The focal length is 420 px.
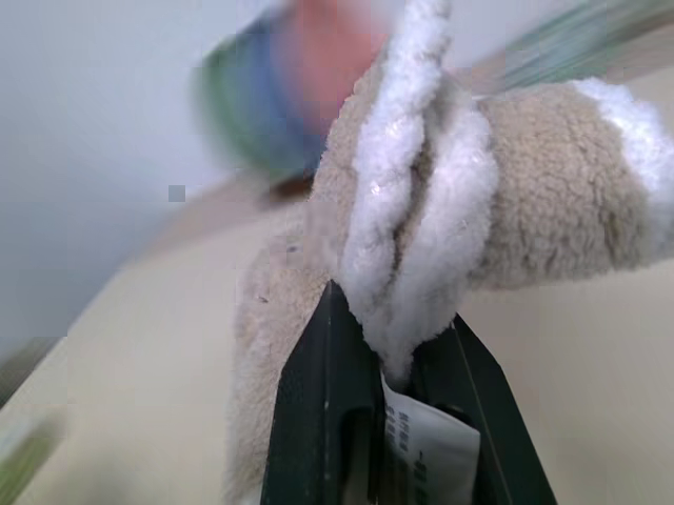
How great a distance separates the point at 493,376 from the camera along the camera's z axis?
6.3 cm

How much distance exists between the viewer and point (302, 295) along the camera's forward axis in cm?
10.9

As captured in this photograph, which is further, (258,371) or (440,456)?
(258,371)

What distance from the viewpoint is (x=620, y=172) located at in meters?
0.062

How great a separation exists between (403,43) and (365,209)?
0.027m

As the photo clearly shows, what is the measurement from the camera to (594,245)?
0.209 ft

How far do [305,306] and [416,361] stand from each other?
4.8cm

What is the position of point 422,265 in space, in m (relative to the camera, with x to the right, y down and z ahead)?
(0.013, 0.002, 0.061)

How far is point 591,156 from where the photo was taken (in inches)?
2.50

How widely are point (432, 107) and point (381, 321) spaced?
0.116 feet

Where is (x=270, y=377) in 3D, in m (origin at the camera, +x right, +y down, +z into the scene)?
(-0.015, 0.031, 0.103)

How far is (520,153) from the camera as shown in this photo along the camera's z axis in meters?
0.067

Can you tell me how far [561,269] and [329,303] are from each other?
0.122ft

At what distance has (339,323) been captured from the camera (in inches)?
2.57

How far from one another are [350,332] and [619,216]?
4.4 centimetres

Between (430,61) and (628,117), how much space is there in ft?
0.107

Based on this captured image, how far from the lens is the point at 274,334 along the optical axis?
0.353ft

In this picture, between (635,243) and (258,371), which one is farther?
(258,371)

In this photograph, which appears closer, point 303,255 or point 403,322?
point 403,322

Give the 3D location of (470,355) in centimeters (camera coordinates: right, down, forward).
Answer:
(2.1, 1.6, 6.4)

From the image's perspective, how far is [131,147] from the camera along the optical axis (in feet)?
2.683
